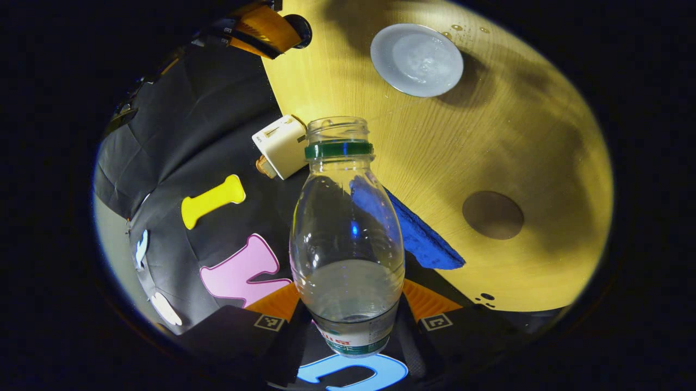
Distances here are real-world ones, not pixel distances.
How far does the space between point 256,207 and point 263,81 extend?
0.541 meters

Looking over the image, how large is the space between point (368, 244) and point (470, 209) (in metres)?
0.224

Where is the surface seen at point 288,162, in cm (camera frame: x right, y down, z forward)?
(-19.1, -13.1, 52.0)

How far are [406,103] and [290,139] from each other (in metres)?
0.382

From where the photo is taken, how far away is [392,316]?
76mm

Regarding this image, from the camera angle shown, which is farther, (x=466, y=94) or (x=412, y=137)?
(x=412, y=137)

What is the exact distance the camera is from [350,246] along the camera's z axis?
0.236 feet

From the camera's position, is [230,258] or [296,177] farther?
[296,177]

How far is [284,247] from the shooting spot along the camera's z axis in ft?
1.390

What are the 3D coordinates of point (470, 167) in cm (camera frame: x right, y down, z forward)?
(14.7, -4.1, 16.6)

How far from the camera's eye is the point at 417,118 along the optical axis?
181 millimetres

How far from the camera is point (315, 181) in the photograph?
0.261 feet

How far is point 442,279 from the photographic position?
1.304 feet

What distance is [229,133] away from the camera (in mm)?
440

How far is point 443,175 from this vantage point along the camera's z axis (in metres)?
0.217

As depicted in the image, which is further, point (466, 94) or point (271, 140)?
point (271, 140)

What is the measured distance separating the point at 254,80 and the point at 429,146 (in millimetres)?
668
